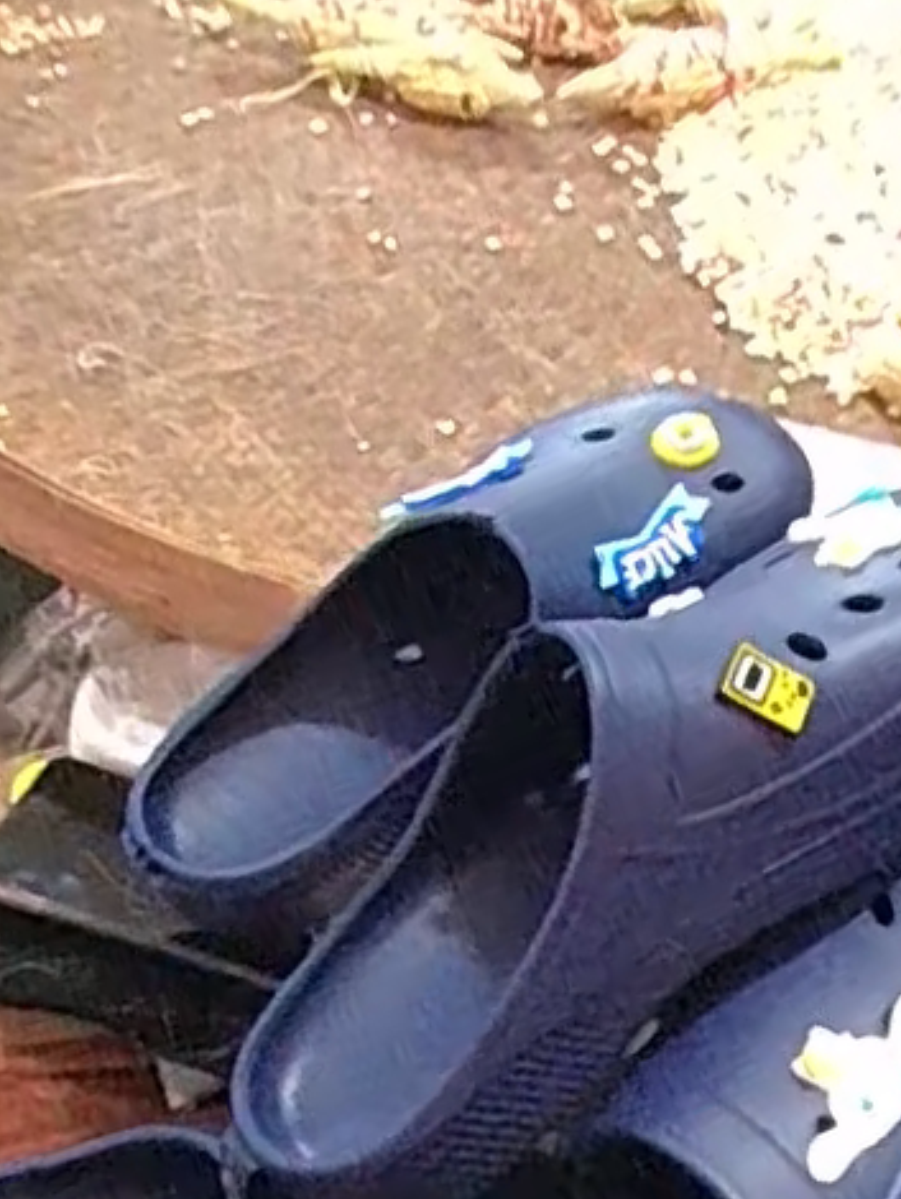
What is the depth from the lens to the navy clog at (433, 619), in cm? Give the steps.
Opposite edges: (160, 896), (735, 399)
Physical size parallel to the image plane: about 26.7 cm
Size in pixels = sqrt((735 - 160)^2 + (896 - 399)^2) = 760 px
Focal length: about 1490 px
Depth = focal length * physical size / size in pixels = 1490 * 26.7 / 760 = 52.3 cm
